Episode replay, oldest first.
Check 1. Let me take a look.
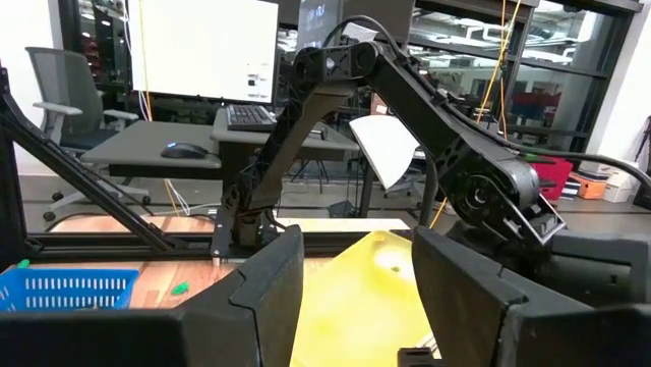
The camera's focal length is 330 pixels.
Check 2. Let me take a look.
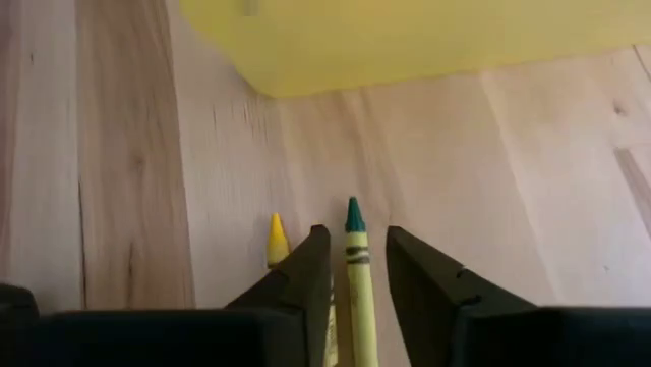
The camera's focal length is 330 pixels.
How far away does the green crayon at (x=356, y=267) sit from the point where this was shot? roughly 4.8 inches
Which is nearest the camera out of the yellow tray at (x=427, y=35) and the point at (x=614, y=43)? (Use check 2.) the yellow tray at (x=427, y=35)
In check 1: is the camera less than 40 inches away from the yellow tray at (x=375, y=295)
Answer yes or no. yes
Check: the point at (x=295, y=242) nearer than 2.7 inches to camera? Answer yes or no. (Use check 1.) no
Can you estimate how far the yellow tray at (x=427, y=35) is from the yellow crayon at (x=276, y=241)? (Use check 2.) roughly 3.6 inches
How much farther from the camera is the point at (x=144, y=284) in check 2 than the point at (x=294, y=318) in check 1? 1.6 inches
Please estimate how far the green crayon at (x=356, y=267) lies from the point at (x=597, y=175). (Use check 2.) roughly 4.1 inches
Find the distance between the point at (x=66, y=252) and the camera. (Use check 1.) roughly 20.8 inches
